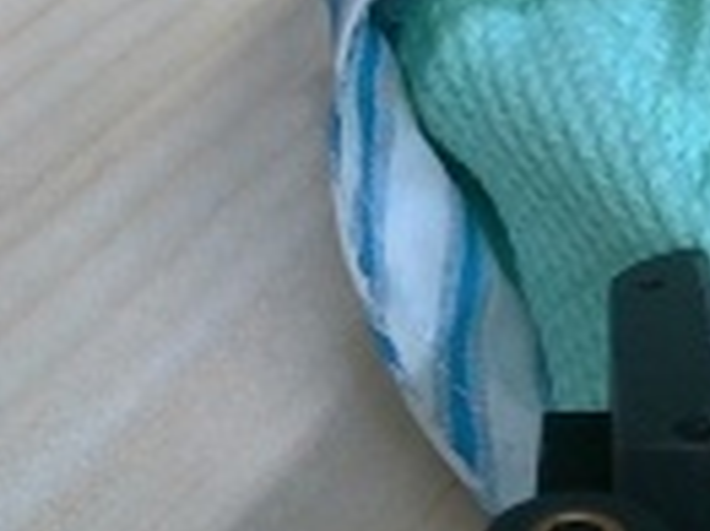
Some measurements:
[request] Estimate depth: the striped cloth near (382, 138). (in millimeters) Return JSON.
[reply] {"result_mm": 129}
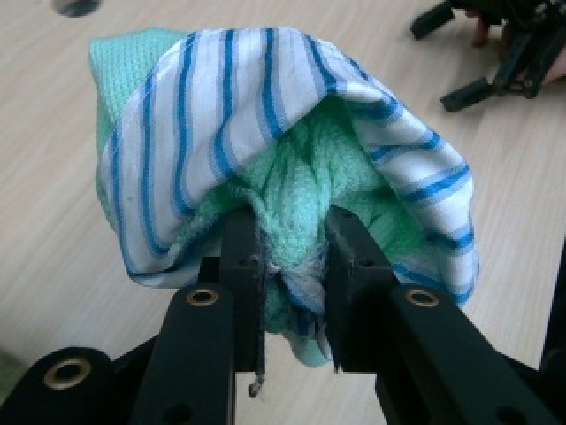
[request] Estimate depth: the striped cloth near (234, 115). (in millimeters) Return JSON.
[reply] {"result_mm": 88}
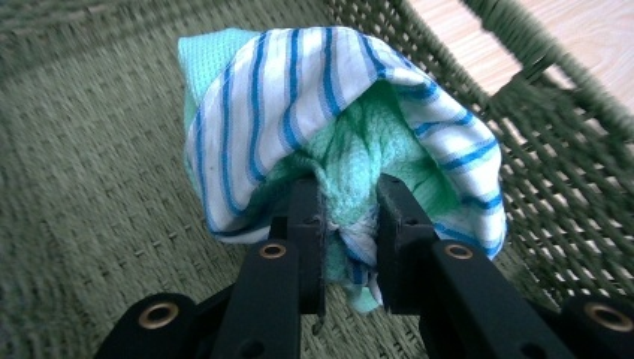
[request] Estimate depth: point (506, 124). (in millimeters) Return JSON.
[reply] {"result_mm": 181}
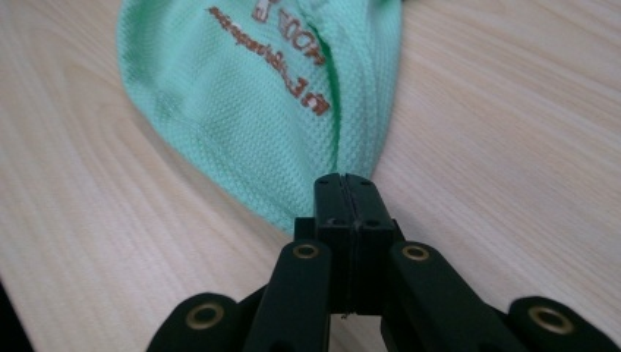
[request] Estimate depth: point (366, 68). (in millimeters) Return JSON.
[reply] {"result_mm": 116}
